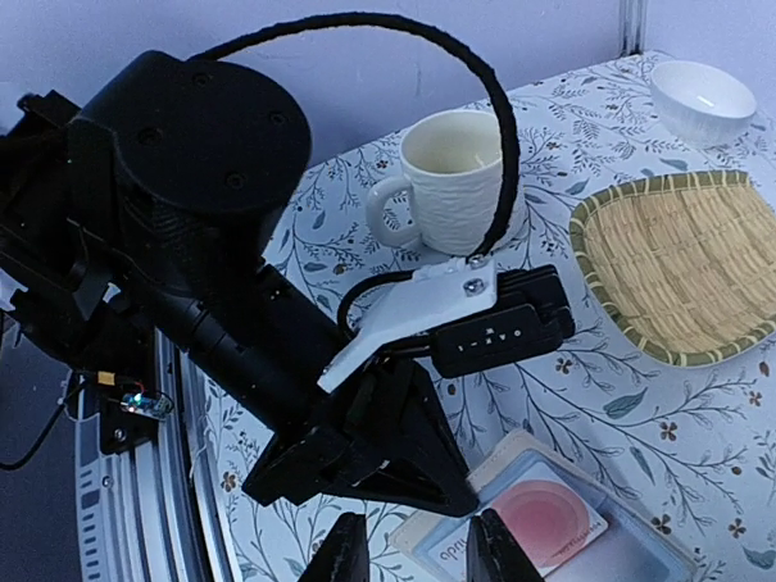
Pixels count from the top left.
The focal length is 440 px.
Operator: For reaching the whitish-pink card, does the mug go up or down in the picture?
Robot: Down.
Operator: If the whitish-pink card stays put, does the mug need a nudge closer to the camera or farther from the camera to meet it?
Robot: Closer.
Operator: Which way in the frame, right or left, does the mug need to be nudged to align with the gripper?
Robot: Left.
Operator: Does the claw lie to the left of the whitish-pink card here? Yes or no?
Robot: Yes.
